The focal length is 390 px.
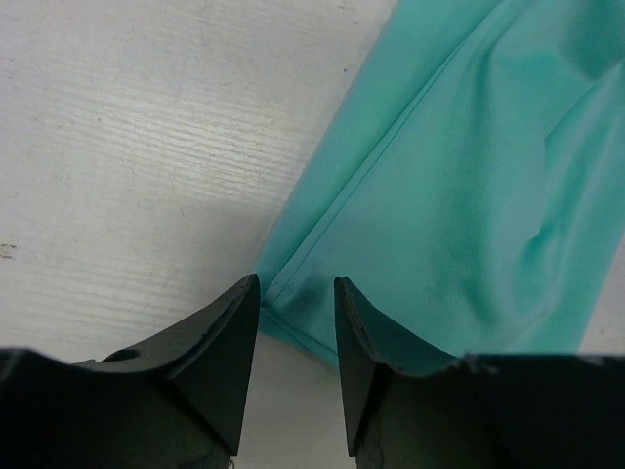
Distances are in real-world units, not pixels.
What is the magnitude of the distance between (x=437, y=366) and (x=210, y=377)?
46 mm

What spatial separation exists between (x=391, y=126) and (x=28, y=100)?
0.146 meters

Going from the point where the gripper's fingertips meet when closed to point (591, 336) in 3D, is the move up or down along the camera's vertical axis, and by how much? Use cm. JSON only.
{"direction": "down", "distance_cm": 3.6}

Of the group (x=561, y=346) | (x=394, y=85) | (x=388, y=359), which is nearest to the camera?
(x=388, y=359)

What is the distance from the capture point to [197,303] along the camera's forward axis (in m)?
0.163

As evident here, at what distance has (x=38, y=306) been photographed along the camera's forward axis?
151 millimetres

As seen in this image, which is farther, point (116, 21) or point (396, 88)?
point (396, 88)

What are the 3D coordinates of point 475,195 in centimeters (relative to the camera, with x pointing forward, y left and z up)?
(17.1, -7.4, 1.9)

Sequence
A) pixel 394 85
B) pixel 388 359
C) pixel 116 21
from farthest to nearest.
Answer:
pixel 394 85
pixel 116 21
pixel 388 359

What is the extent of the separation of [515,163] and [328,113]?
3.37 inches

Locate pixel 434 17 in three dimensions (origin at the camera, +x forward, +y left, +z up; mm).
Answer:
(170, -55, 99)

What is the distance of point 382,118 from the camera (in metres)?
0.171

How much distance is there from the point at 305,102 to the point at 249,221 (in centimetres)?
5.7

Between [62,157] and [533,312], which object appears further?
[533,312]

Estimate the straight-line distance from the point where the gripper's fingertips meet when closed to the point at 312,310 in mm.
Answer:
25

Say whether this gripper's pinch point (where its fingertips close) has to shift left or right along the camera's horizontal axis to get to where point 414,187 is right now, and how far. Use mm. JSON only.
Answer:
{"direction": "right", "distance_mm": 52}

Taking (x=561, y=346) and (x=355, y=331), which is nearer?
(x=355, y=331)

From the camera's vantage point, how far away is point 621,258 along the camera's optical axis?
0.681 ft

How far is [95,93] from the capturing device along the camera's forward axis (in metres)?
0.148

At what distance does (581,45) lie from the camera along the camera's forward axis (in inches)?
6.58

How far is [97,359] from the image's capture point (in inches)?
6.18

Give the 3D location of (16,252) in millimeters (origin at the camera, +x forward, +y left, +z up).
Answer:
(148, 115, -5)

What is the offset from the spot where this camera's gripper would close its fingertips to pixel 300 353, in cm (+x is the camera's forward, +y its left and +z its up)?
(2.5, 0.0, -3.5)

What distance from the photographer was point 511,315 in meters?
0.183

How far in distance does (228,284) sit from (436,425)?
0.133 metres

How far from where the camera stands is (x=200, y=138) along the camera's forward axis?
0.518 feet

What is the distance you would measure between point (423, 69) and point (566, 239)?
112 millimetres
